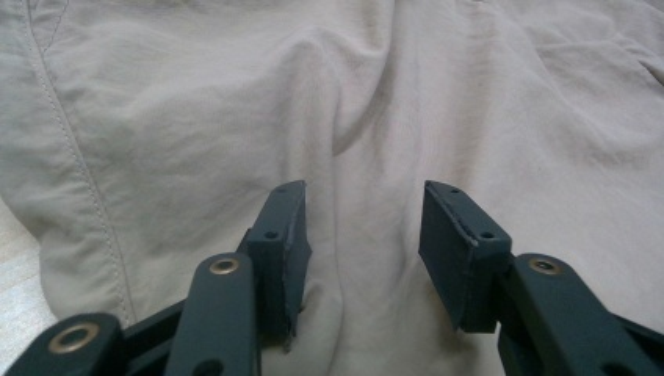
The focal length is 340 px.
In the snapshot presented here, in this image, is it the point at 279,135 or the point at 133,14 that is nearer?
the point at 279,135

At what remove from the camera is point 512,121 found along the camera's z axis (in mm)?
173

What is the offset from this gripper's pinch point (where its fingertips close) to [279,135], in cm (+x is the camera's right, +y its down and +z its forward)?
(-2.9, -2.7, 1.2)

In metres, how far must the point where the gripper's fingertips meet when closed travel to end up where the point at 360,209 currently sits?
0.005

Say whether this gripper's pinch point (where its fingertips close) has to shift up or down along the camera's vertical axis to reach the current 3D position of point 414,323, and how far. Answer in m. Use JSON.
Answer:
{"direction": "down", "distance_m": 0.030}

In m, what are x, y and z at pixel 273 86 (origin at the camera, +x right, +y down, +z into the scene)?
(-0.024, -0.041, 0.137)

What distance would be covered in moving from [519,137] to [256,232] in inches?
5.95

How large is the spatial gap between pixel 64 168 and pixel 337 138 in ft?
0.294

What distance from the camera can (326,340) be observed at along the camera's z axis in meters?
0.088

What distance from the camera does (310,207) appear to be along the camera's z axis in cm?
10.8

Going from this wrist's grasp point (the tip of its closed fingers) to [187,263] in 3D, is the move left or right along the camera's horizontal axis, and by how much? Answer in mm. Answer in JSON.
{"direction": "left", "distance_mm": 51}

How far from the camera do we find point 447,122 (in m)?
0.168

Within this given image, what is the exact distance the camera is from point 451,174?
0.151 m

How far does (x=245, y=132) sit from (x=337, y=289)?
0.203 ft

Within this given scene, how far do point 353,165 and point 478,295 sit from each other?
0.237 feet

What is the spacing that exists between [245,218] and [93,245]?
4.1cm

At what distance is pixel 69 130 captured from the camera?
0.335ft

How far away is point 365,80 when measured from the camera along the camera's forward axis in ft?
0.533

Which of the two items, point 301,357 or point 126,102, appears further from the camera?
point 126,102

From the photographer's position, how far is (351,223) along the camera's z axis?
114mm

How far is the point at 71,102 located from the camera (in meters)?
0.109

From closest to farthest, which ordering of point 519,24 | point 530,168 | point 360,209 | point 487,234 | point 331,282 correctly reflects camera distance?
point 487,234
point 331,282
point 360,209
point 530,168
point 519,24

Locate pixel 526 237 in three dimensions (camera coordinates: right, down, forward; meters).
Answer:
(0.081, 0.020, 0.140)

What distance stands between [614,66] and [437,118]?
153mm

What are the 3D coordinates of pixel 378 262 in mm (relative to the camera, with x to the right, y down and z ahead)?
(14, 23, 105)

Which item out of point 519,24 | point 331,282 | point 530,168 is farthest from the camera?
point 519,24
